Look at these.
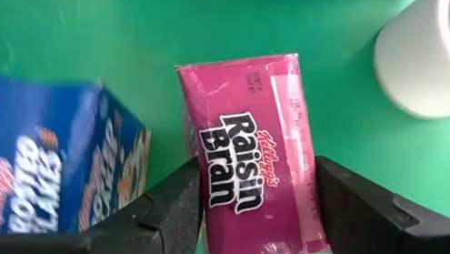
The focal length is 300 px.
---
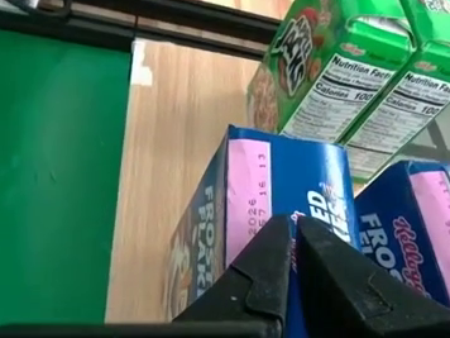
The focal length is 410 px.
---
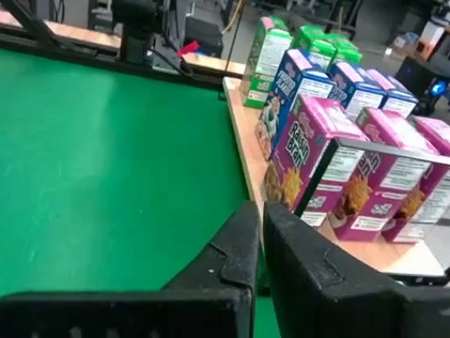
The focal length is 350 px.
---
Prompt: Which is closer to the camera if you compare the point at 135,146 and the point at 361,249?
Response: The point at 361,249.

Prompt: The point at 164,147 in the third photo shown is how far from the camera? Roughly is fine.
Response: ~48 centimeters.

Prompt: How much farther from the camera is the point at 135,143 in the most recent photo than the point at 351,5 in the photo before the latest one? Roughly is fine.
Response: 29 centimeters.

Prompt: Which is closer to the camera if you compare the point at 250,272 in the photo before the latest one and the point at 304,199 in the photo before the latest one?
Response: The point at 250,272 in the photo before the latest one.

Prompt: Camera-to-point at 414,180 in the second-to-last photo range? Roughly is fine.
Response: ~14 centimeters.

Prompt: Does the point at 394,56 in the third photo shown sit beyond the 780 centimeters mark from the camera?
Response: No.

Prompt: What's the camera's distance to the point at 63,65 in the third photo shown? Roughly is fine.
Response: ~59 centimeters.

